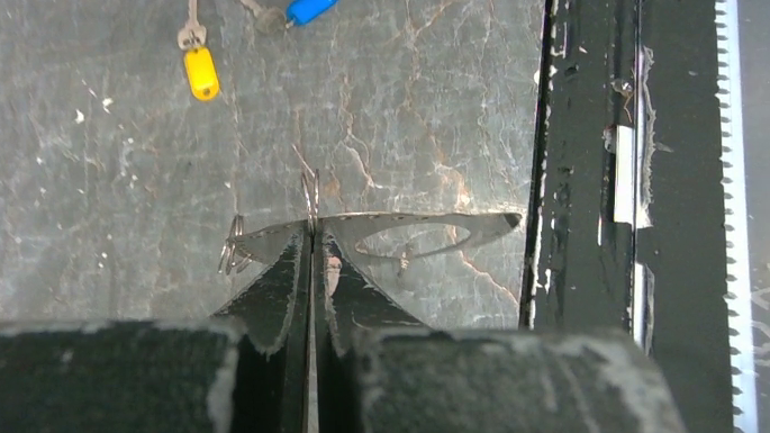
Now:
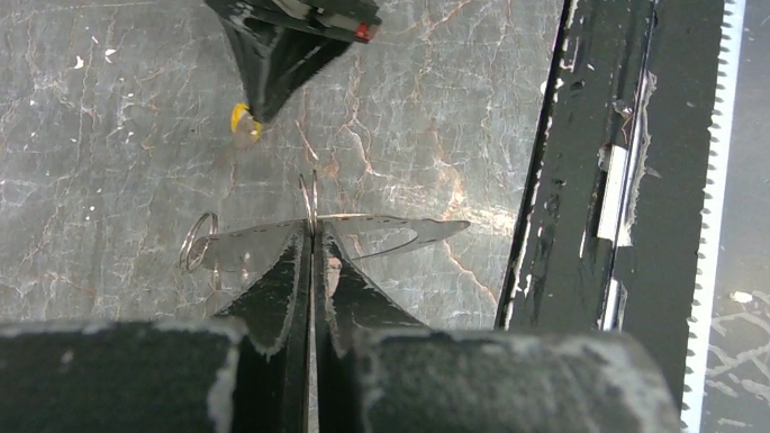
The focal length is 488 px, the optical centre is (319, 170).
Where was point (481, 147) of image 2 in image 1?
[481, 146]
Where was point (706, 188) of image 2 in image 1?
[723, 156]
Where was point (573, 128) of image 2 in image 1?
[574, 114]
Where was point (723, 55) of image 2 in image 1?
[720, 19]
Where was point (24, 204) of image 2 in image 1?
[39, 258]
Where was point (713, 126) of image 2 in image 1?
[720, 92]
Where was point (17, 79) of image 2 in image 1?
[23, 139]
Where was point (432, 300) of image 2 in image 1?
[450, 307]
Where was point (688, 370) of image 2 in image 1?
[733, 351]
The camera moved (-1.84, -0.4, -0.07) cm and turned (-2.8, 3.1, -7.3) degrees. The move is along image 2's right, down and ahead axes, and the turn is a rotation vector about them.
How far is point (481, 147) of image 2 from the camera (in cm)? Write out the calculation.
Same point in image 1: (481, 146)
Lens distortion: small
Corrected for the turn = (481, 146) rotated by (2.8, -3.1, 7.3) degrees = (456, 142)
Disparity in x = 456 − 481 = -25 px
Pixels from centre = 456 − 319 = 137 px
Depth = (focal length × move right − pixels from centre × move ahead) / disparity = (488 × (-1.84) − 137 × (-0.07)) / (-25) = (-897.92 − (-9.59)) / (-25) = -888.33 / (-25) = 35.5 cm
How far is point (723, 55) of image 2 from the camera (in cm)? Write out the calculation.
Same point in image 1: (720, 19)
Lens distortion: small
Corrected for the turn = (720, 19) rotated by (2.8, -3.1, 7.3) degrees = (699, 49)
Disparity in x = 699 − 723 = -24 px
Pixels from centre = 699 − 319 = 380 px
Depth = (focal length × move right − pixels from centre × move ahead) / disparity = (488 × (-1.84) − 380 × (-0.07)) / (-24) = (-897.92 − (-26.6)) / (-24) = -871.32 / (-24) = 36.3 cm
